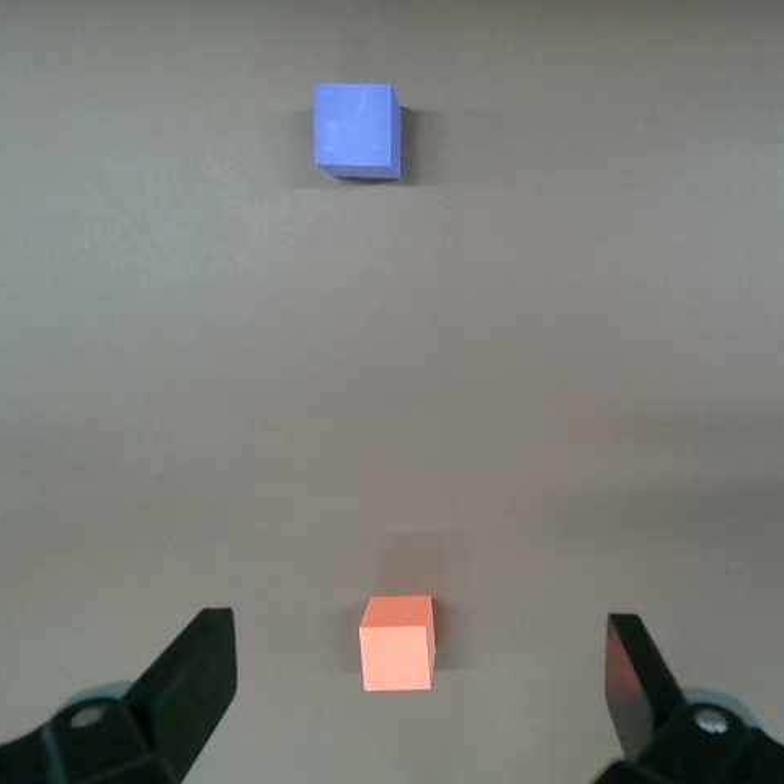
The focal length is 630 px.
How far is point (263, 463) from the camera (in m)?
0.593
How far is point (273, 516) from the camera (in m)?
0.603
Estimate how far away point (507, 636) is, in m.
0.621
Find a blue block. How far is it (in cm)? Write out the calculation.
Location: (356, 115)
Edges: (357, 84), (357, 177)
Span in pixels = 177 - 84 = 93 px
Physical span ≈ 6.8 cm
Depth = focal length · physical span / span in pixels = 630 · 6.8 / 93 = 46.1 cm
